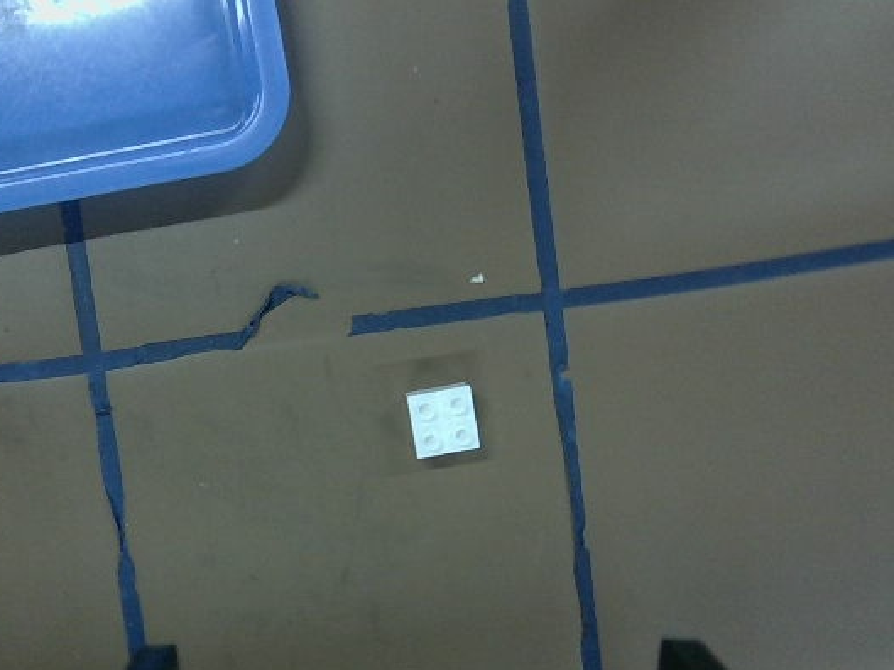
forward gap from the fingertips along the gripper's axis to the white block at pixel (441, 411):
22.6cm
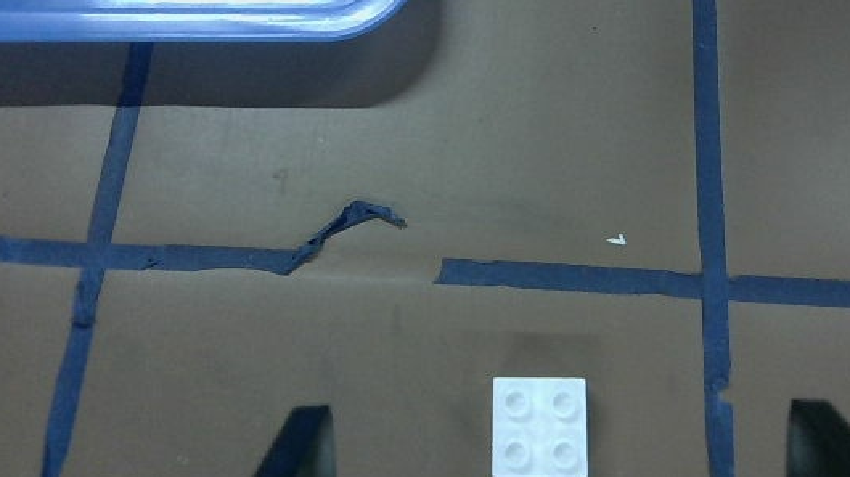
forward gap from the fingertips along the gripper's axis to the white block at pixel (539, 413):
8.5cm
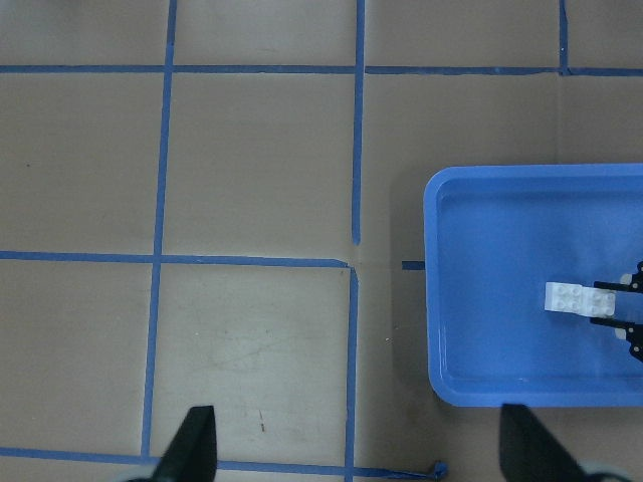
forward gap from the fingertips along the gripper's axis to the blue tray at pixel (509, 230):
38.9cm
